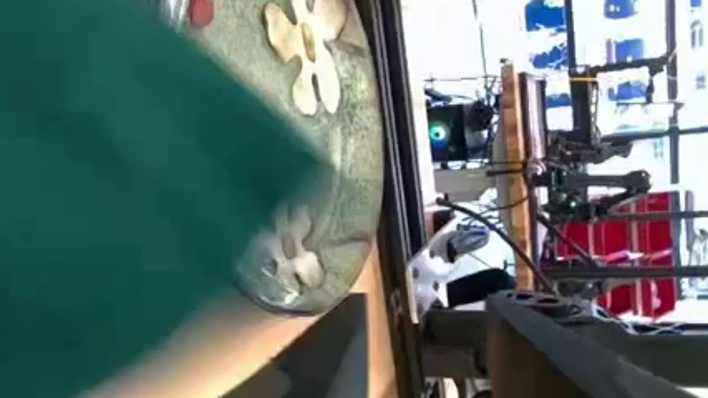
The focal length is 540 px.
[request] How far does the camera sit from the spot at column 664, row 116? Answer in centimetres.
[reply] About 356.4 cm.
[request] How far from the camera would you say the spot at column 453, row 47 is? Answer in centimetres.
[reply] About 340.4 cm.
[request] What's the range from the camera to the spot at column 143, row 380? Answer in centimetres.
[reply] About 20.9 cm.
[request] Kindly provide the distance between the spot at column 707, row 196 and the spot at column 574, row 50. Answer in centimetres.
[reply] About 135.2 cm.
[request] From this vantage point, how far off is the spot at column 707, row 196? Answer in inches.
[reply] About 139.0 in.
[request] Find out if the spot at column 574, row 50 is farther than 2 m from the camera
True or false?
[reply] True.
